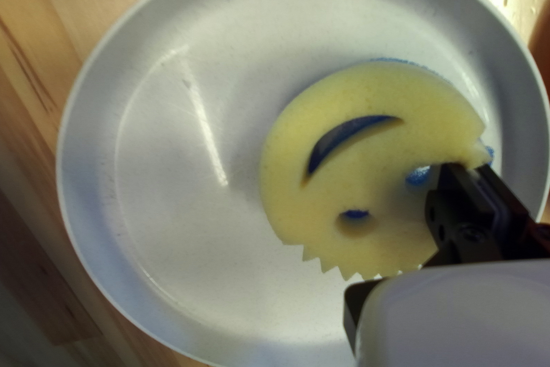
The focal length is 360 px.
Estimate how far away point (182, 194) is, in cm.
20.0
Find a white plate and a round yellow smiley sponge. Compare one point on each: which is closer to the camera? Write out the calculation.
White plate: at (155, 156), depth ~ 18.9 cm
Round yellow smiley sponge: at (345, 162), depth ~ 14.9 cm
Compare the depths: 14.9 < 18.9
Closer to the camera: round yellow smiley sponge
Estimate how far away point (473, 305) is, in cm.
6.9
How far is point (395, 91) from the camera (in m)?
0.135
